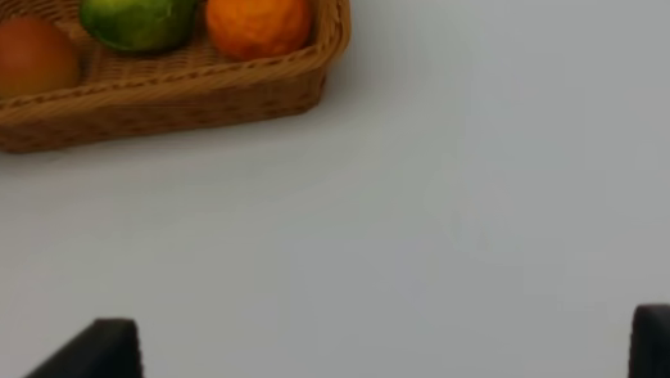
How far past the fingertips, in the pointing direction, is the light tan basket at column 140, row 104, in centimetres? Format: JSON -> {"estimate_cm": 38.8}
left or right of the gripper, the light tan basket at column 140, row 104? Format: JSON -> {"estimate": "left"}
